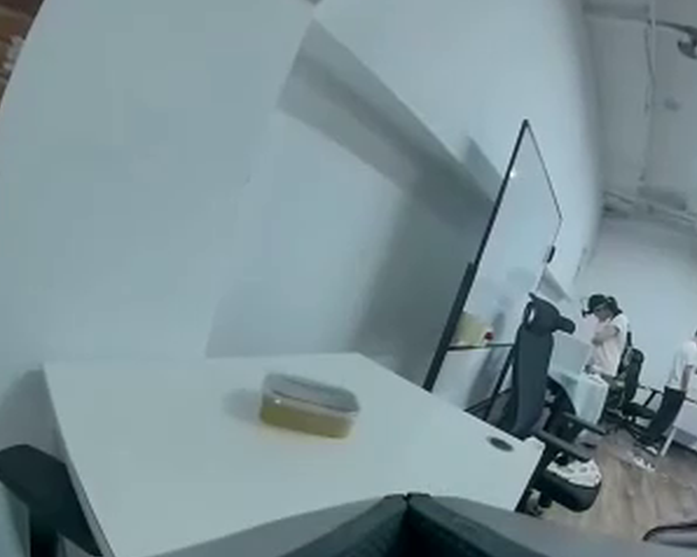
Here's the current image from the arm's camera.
(1) How far from the camera would you say pixel [454, 127] is? [cm]
Solution: around 112.1 cm
(2) distance from pixel [328, 448] to pixel [454, 127]? [cm]
Solution: around 106.3 cm
(3) Estimate how far from the lens pixel [412, 64] is. [cm]
Solution: around 89.1 cm
